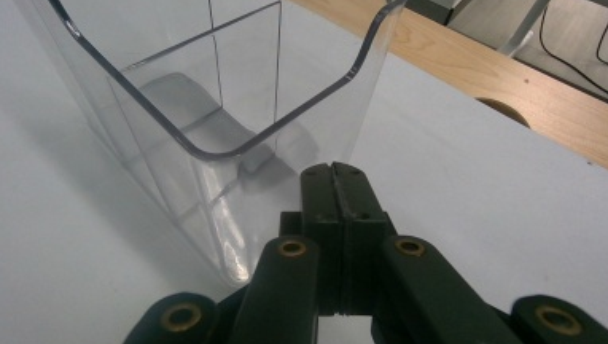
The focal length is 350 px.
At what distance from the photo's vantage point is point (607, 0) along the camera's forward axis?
1144 millimetres

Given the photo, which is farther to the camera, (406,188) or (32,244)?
(406,188)

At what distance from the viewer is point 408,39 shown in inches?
11.33

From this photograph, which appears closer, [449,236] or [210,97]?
[449,236]

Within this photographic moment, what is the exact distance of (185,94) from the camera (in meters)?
0.198

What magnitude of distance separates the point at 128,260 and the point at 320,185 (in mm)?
94

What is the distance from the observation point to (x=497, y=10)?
61.79 inches

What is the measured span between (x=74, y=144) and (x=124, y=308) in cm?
9.0

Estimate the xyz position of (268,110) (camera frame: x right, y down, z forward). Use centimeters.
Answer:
(-2.1, -3.5, 20.0)

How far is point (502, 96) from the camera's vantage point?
25.6 centimetres

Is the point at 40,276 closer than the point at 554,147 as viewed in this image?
Yes

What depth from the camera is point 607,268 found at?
6.25 inches

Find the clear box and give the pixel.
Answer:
(159, 164)

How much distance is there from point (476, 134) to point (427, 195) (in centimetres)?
5.8

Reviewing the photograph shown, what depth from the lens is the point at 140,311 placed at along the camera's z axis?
12.9 centimetres

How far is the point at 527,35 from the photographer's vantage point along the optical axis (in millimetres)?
1411

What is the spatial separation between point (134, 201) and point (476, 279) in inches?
6.08

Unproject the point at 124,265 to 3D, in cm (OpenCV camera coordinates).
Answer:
(-7.2, 3.8, 13.8)
